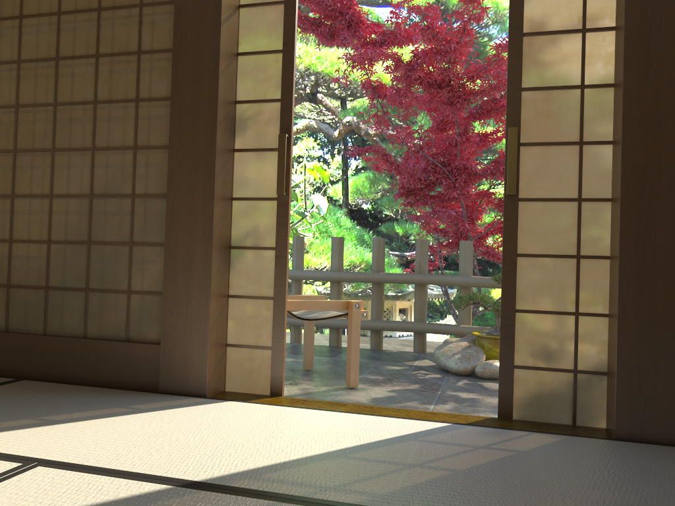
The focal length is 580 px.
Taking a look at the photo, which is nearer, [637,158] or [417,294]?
[637,158]

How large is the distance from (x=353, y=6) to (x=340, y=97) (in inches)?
114

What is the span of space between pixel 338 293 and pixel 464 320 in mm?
1180

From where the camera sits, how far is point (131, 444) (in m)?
2.03

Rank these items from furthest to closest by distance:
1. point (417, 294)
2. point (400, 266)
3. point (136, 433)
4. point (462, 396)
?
point (400, 266), point (417, 294), point (462, 396), point (136, 433)

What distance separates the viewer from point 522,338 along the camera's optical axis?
261cm

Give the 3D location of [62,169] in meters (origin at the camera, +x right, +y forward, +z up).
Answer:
(-1.49, 3.16, 0.45)

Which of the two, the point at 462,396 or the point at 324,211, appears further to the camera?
the point at 324,211

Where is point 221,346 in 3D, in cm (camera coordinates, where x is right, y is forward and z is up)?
(-58, 292, -47)

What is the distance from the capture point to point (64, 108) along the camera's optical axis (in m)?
3.16

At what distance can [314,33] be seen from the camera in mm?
6327

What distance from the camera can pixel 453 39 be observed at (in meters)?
4.90

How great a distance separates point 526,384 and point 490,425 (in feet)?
0.90

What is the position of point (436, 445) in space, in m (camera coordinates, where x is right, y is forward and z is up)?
(0.36, 2.14, -0.70)

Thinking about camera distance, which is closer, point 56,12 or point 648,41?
point 648,41

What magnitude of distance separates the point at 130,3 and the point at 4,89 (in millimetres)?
894

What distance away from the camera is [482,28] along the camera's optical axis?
8794mm

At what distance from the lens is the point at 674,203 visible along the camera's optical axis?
89.9 inches

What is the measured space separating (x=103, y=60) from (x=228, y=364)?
1738 mm

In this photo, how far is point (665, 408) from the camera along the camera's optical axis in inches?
89.4

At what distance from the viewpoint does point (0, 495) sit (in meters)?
1.57

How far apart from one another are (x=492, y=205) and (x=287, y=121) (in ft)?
12.6

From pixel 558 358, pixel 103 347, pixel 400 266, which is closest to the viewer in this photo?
pixel 558 358
